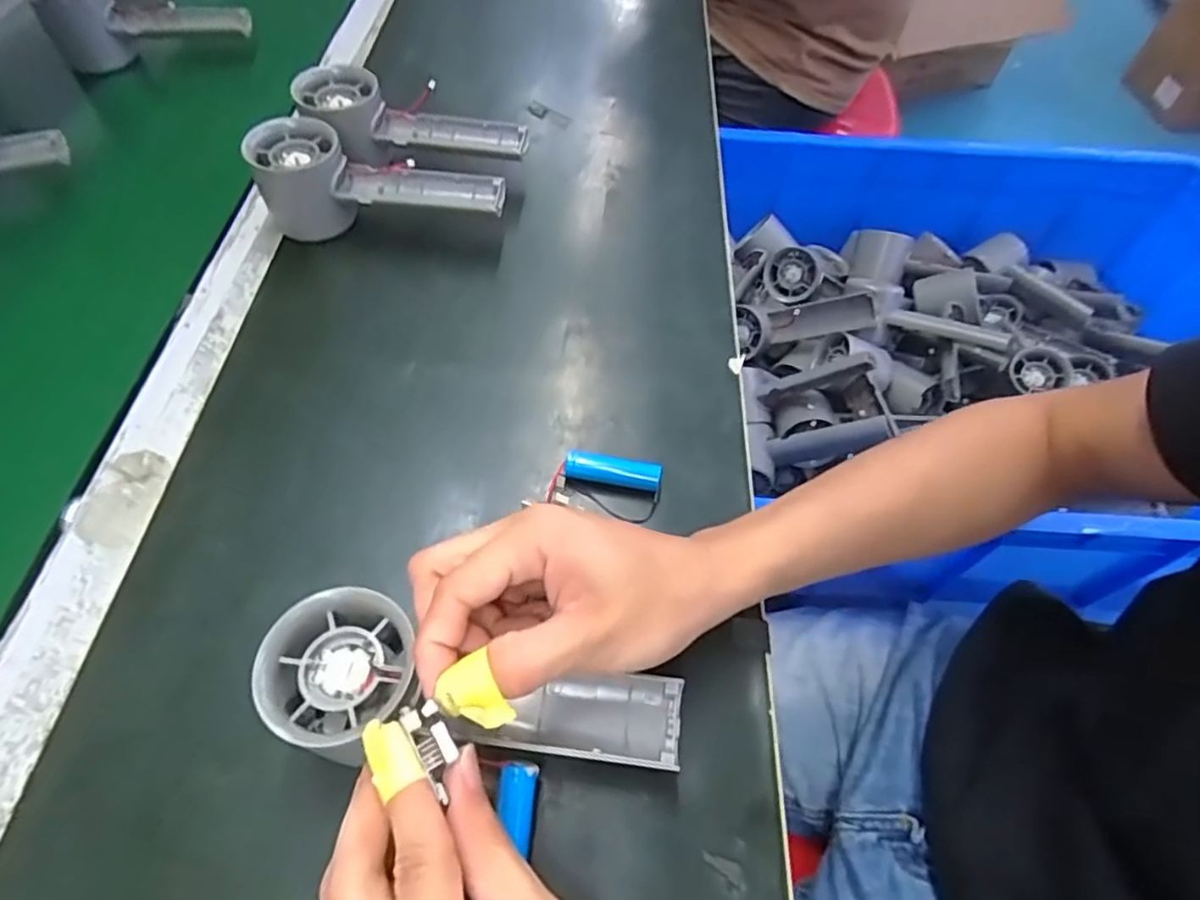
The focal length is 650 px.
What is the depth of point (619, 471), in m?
0.340
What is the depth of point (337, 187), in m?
0.408
